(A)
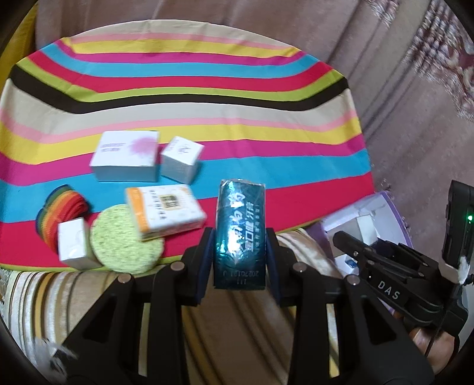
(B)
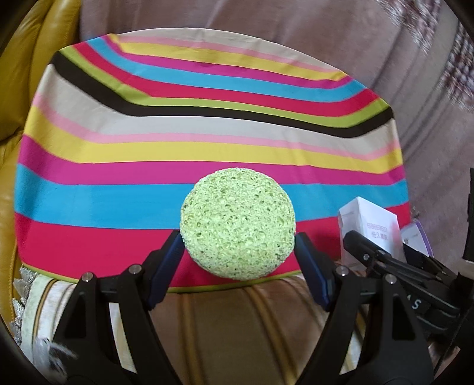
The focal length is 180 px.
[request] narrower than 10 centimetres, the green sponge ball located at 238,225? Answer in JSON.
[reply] {"answer": true}
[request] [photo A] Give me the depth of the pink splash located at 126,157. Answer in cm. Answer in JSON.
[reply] {"answer_cm": 18.8}
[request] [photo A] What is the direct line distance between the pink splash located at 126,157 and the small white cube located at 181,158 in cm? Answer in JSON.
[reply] {"answer_cm": 7.1}
